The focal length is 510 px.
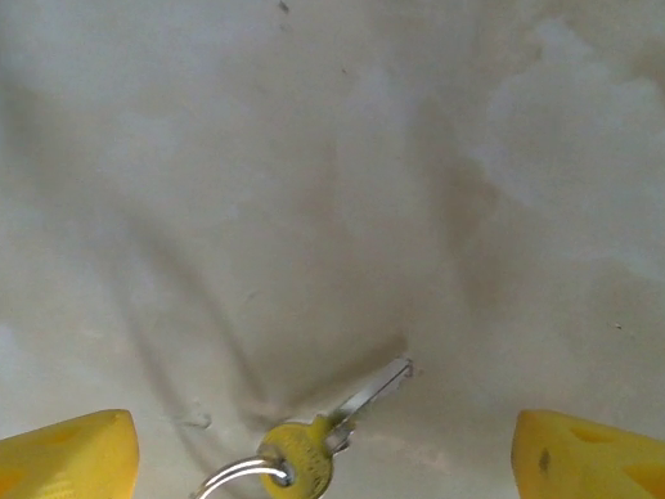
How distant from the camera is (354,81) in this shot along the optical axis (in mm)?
92

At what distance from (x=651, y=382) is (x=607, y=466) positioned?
0.134 ft

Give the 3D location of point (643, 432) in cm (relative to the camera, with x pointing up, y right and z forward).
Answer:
(-3.7, 6.4, 10.4)

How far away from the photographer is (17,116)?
9.5 centimetres

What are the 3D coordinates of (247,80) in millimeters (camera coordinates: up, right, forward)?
(31, -16, 92)

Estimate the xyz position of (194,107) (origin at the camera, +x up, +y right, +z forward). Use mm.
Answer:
(27, -26, 93)

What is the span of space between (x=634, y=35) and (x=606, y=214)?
0.03m

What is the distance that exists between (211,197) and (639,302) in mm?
85

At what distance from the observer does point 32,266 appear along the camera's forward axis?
10.1cm

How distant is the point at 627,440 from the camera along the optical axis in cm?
7.8

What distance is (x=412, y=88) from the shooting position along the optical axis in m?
0.09

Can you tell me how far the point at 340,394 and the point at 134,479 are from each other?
1.65 inches

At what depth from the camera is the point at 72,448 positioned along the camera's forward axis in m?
0.07

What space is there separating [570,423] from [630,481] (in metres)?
0.02

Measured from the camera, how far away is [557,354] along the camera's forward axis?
101 mm

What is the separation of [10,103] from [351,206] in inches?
2.68

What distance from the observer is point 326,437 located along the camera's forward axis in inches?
4.03

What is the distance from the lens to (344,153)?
0.09 m
